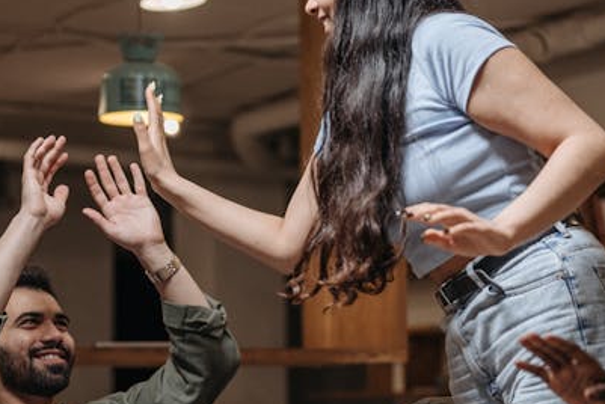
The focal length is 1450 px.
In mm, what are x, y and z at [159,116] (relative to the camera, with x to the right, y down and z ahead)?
(-264, -157, 2673)

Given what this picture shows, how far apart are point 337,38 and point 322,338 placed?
9.43 ft

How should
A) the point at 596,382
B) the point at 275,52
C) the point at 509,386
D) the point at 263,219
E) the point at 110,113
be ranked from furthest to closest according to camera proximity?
the point at 275,52, the point at 110,113, the point at 263,219, the point at 509,386, the point at 596,382

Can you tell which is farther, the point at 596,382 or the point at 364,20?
the point at 364,20

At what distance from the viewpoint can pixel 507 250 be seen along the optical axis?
6.26ft

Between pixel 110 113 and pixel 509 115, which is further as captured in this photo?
pixel 110 113

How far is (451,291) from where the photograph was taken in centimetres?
210

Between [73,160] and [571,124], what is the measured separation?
8.19m

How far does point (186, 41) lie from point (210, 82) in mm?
1031

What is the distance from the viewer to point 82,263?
1059cm

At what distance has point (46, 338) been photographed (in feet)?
10.2

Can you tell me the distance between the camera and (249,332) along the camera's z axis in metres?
10.7

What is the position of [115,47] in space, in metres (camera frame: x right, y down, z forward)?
(-1.02, -0.84, 7.89)

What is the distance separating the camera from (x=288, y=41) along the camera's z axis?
7907 mm

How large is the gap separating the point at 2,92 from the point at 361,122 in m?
7.09

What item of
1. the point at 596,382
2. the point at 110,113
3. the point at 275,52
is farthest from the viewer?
the point at 275,52

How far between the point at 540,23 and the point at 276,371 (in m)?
4.26

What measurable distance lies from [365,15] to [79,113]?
753 cm

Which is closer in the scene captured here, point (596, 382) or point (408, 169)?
point (596, 382)

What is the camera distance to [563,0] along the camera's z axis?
721 cm

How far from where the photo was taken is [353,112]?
2172 mm

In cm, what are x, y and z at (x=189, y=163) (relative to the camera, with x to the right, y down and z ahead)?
(-80, -27, 1027)

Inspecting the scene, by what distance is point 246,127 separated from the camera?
9644mm
